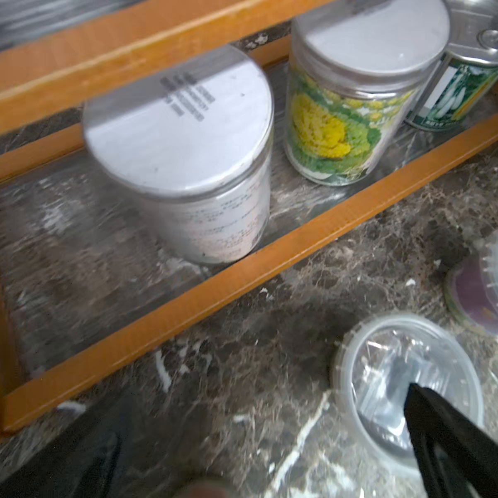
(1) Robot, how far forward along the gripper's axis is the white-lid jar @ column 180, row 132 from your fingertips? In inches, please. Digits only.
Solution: 2.5
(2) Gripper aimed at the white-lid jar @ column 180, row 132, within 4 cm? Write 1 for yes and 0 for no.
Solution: 0
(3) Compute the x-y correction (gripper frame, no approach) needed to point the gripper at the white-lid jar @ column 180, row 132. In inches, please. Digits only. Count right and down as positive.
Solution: -1.5, -2.9
